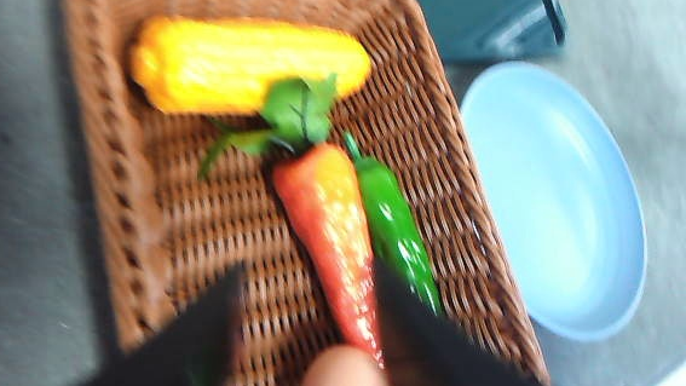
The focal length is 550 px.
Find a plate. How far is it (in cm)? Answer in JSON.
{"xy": [558, 184], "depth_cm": 44.2}
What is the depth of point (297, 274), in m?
0.288
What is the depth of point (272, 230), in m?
0.289
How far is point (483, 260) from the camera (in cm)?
29.6
